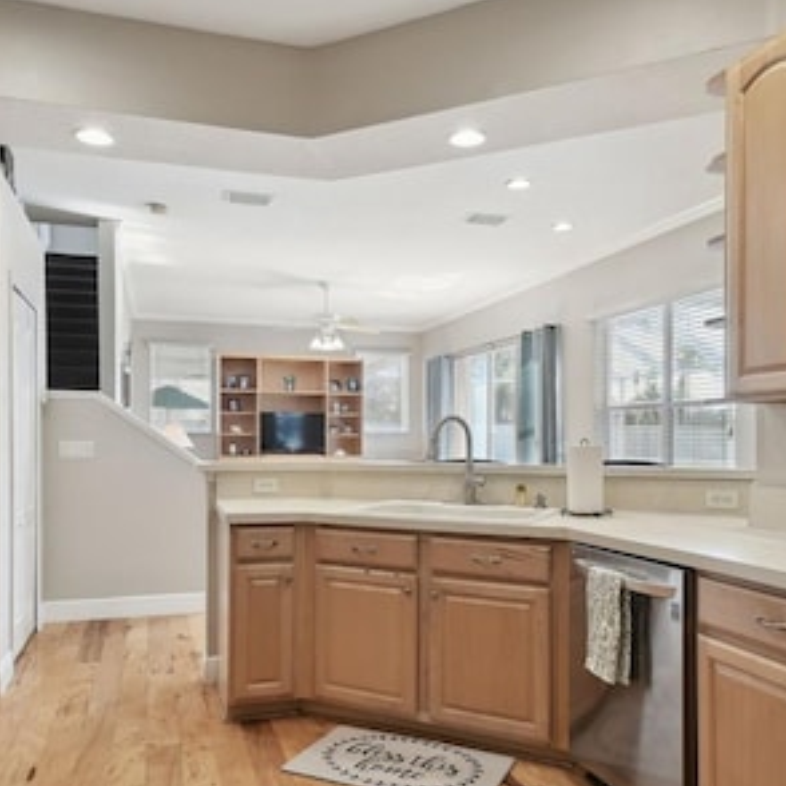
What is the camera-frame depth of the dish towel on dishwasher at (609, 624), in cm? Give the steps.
Edges: (606, 567), (610, 686)
Physical size across the line of sight: about 37.2 cm
Apparent size = sqrt((610 - 606)^2 + (686 - 567)^2) = 119 px
Focal length: about 750 px
Depth = focal length * physical size / apparent size = 750 * 37.2 / 119 = 234.5 cm
